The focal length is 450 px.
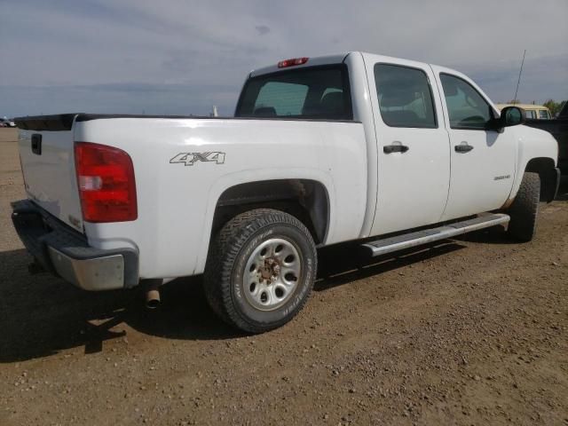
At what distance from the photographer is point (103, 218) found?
2404 millimetres

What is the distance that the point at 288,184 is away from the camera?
3355mm

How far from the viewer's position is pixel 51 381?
2611 millimetres

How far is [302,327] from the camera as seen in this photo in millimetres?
3250

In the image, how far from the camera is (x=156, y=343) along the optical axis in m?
3.04

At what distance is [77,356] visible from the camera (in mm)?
2885

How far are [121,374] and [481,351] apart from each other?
7.37ft

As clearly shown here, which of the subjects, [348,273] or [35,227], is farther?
[348,273]

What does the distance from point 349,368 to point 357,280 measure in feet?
5.09

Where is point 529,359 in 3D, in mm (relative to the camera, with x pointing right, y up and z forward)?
(1517, -908, 2762)

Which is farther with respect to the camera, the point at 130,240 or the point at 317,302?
the point at 317,302

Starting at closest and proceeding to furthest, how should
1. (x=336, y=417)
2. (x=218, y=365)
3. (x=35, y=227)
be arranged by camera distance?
(x=336, y=417), (x=218, y=365), (x=35, y=227)

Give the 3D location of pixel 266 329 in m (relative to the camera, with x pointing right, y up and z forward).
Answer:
(-0.12, -0.82, 3.14)

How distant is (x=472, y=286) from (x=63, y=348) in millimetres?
3317

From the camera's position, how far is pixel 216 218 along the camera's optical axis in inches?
126

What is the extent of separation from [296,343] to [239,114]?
264 cm

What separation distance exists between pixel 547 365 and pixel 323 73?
2.69m

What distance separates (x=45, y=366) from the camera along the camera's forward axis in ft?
9.07

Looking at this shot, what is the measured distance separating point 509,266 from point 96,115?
4.05 m

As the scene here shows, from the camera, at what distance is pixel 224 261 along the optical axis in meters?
2.84

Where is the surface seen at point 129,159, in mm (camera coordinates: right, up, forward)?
(-824, 286, 2377)

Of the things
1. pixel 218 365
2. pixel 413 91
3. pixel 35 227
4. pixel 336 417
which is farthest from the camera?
pixel 413 91
